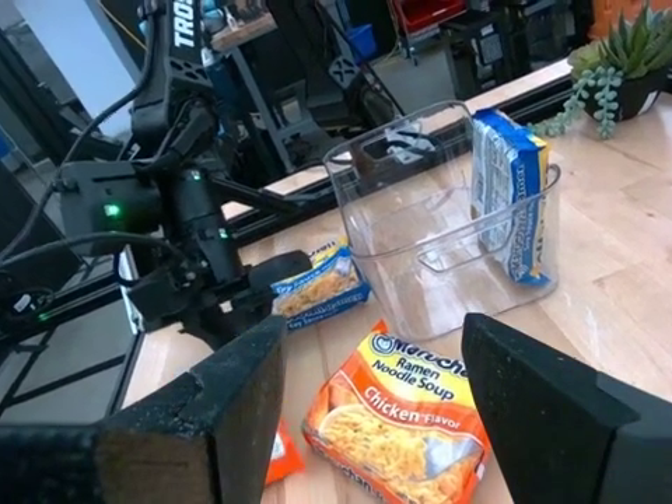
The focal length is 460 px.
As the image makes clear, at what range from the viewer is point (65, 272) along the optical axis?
3.054 m

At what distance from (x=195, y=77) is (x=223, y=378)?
39.3cm

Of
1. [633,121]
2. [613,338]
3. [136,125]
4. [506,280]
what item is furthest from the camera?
[633,121]

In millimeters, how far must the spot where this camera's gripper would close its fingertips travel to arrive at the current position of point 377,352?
250

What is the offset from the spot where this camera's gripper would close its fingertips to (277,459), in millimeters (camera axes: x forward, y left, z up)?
(217, 51, -131)

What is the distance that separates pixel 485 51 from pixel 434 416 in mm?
2739

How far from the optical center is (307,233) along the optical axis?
0.622 metres

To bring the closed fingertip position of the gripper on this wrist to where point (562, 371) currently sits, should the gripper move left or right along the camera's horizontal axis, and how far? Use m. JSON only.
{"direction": "right", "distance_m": 0.028}

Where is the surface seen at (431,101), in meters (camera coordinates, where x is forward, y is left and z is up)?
(3.105, -0.650, 1.025)

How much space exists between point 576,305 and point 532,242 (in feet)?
0.206

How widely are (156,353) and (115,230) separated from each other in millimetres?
222

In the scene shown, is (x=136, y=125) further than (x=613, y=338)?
Yes

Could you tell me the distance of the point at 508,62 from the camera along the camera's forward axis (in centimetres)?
263.4

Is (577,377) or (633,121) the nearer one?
(577,377)

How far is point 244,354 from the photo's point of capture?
81 mm

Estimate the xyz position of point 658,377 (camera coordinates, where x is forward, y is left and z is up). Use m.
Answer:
(0.291, -0.207, -0.081)

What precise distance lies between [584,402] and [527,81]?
779 mm

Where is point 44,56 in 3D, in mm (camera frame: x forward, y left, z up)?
(3468, 2273, 1518)

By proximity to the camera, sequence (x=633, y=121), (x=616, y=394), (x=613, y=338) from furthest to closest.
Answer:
(x=633, y=121) > (x=613, y=338) > (x=616, y=394)

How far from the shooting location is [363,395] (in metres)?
0.325

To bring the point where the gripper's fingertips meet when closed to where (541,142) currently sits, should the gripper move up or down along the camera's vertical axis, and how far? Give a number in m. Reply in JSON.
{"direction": "up", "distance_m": 0.101}

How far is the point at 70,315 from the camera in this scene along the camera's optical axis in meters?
0.692

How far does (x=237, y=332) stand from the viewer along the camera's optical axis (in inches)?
16.05

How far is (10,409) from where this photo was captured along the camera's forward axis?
223.5cm

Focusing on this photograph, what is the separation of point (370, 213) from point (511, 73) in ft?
8.255

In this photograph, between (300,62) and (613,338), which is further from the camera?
(300,62)

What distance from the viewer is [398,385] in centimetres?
32.1
